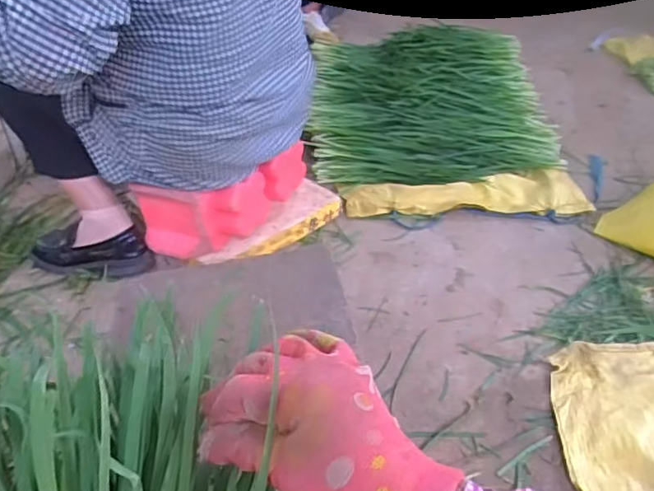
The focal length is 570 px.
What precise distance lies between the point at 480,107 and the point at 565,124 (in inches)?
11.15

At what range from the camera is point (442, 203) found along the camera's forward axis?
49.37 inches

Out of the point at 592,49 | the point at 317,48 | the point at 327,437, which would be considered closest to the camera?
the point at 327,437

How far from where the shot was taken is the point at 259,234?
1132 millimetres

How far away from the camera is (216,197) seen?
104.0 centimetres

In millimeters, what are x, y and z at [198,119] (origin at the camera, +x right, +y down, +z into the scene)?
(-204, -200, 918)

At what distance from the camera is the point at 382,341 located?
93.8 cm

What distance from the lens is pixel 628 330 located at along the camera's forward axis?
97.6cm

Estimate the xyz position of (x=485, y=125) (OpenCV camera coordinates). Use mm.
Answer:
(391, -295, 1379)

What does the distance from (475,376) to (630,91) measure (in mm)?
1194

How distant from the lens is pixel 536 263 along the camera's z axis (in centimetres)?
111.1

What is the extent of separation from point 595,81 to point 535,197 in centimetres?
67.9

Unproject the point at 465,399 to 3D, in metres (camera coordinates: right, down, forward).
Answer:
(0.213, 0.236, 0.861)

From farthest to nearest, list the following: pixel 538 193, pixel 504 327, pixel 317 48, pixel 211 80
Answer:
pixel 317 48
pixel 538 193
pixel 504 327
pixel 211 80

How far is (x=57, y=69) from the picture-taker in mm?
694

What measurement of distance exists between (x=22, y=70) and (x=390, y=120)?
87.4 centimetres

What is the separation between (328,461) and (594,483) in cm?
64.3

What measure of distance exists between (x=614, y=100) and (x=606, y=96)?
23 millimetres

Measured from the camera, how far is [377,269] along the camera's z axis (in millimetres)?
1106

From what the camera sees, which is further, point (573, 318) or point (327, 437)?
point (573, 318)

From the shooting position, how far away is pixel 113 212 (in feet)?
3.581

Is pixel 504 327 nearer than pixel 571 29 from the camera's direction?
Yes

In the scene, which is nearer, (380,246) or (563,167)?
(380,246)
